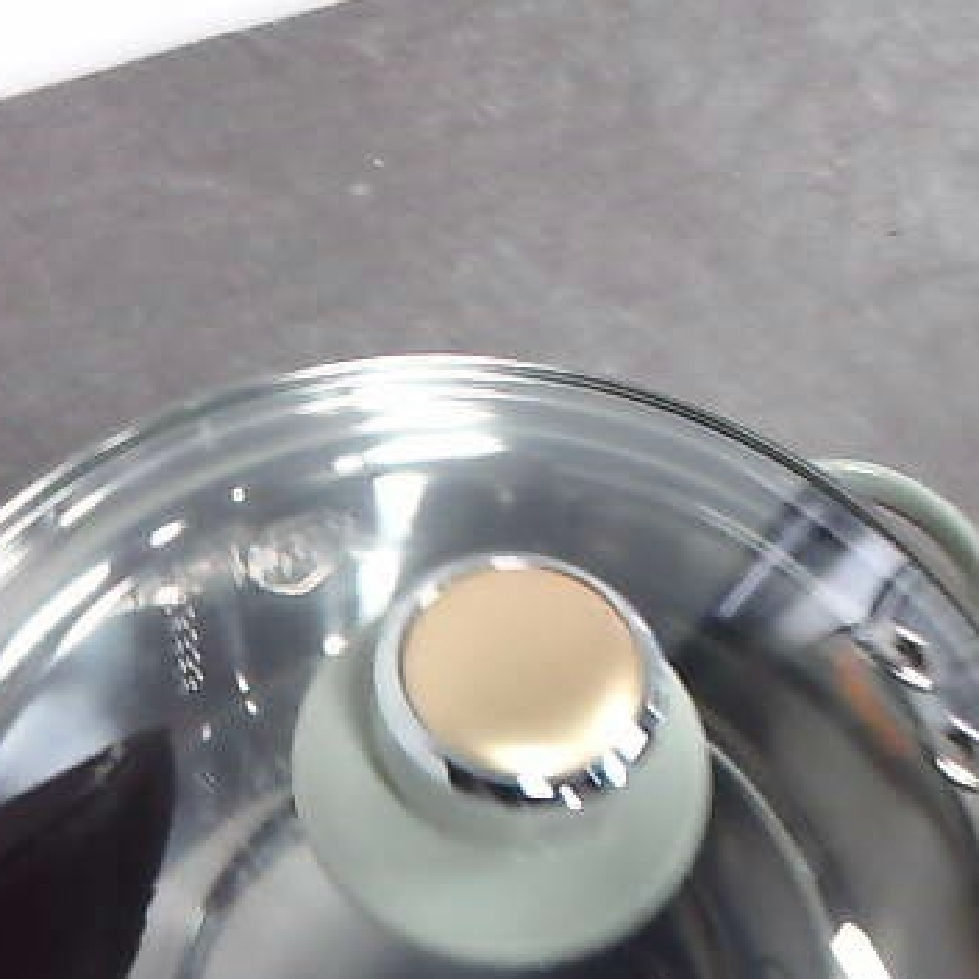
<question>Vertical offset of the lid w.r.t. gripper axis, gripper frame.</question>
<answer>Moving 5.6 centimetres down aligns it.</answer>
<question>How far must I translate sideways so my jaws align with the lid?</question>
<answer>Should be 0.2 centimetres left.</answer>
<question>The lid is how far from the camera?</question>
<answer>The depth is 21.1 centimetres.</answer>
